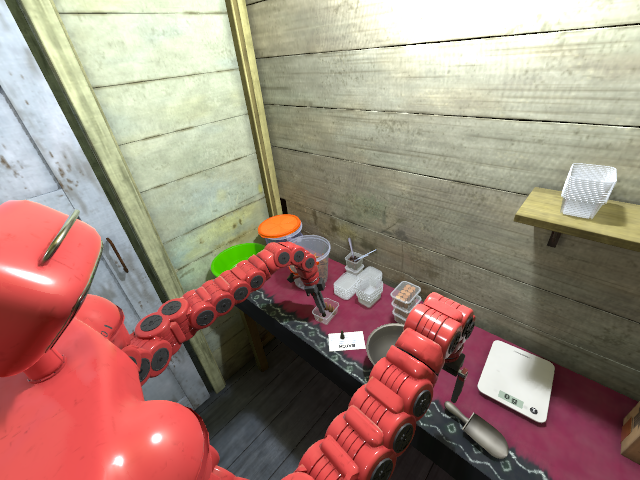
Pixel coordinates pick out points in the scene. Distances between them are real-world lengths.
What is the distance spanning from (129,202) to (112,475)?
99.8 cm

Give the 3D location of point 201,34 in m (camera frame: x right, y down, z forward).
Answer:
(-0.447, -0.775, 1.118)

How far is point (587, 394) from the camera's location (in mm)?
848

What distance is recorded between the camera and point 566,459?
0.726 m

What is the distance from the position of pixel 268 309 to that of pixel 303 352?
23.0 centimetres

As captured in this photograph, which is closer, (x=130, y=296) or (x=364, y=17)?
(x=364, y=17)

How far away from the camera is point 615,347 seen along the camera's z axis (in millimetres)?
829

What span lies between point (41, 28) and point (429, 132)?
1118 mm

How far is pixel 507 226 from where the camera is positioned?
2.884 feet

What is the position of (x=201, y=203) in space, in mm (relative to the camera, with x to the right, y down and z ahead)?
(-532, -164, 1332)

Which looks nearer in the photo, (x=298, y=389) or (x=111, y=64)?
(x=111, y=64)

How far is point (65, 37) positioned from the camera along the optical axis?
83.8 cm

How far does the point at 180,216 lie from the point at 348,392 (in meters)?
0.975

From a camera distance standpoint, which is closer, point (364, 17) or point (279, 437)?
point (364, 17)

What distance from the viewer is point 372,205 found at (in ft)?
3.926

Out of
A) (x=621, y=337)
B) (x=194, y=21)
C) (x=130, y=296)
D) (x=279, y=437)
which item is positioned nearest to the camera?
(x=621, y=337)

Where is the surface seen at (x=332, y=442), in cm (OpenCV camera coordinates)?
(1.9, 30.8, 45.1)

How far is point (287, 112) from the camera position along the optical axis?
1286 millimetres

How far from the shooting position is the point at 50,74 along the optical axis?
1.557m

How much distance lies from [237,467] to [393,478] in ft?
2.411

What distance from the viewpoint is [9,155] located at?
0.844 m

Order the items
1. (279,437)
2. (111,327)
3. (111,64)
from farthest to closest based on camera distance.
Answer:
(279,437) → (111,64) → (111,327)

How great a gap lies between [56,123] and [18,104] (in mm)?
85
